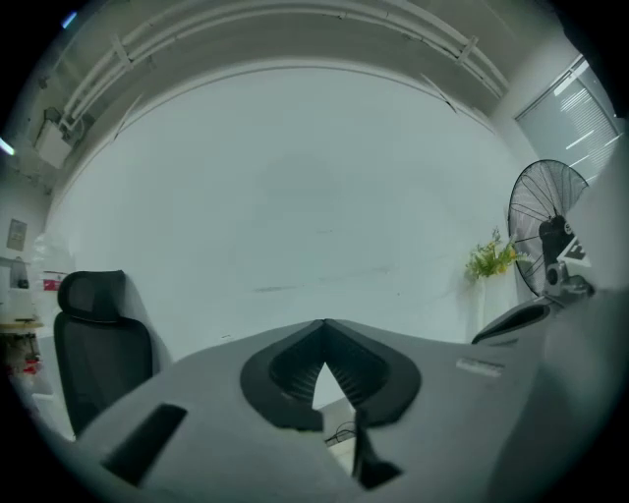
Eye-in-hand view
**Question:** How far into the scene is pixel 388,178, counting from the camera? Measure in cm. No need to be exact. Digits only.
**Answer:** 38

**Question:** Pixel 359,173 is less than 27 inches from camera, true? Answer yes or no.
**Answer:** yes

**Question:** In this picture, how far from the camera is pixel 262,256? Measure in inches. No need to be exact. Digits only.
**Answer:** 12

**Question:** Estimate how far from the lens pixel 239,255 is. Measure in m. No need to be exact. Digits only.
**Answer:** 0.31

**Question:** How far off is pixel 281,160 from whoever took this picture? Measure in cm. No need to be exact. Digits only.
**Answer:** 36

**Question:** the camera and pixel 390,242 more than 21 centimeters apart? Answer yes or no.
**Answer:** yes

